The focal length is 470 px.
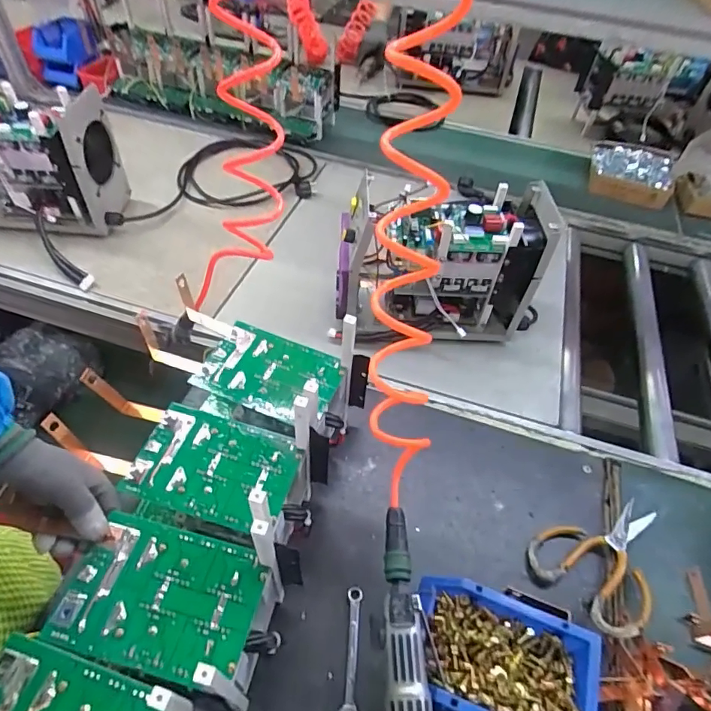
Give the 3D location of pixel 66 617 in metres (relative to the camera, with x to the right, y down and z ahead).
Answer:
(-0.245, 0.222, 0.398)

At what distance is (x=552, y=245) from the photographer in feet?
2.217

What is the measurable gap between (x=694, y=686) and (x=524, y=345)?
0.491m

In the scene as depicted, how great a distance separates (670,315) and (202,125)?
1654mm

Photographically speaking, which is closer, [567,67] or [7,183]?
[7,183]

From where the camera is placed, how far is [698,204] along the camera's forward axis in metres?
1.102

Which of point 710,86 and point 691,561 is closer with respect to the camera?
point 691,561

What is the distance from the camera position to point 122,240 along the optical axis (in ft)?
3.056

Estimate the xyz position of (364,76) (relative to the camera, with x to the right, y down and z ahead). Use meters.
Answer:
(0.031, -0.916, 1.542)

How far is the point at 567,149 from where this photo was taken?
1.301 metres

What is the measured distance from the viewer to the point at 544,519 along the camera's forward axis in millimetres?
611

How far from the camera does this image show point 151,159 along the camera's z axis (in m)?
1.152

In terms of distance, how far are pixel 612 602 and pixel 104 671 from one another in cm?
52.2

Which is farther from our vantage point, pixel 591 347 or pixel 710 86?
pixel 591 347

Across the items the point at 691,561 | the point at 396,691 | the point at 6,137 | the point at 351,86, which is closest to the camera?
the point at 396,691

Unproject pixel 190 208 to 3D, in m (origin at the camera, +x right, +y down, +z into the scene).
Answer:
(-0.359, -0.319, 1.022)

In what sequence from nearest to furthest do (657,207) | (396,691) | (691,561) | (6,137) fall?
(396,691) → (691,561) → (6,137) → (657,207)

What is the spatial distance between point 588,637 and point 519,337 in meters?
0.478

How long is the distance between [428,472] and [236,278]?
0.506m

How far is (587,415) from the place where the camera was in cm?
100.6

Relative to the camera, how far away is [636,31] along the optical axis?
0.818m

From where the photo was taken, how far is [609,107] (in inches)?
51.45

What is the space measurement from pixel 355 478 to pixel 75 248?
2.317 ft
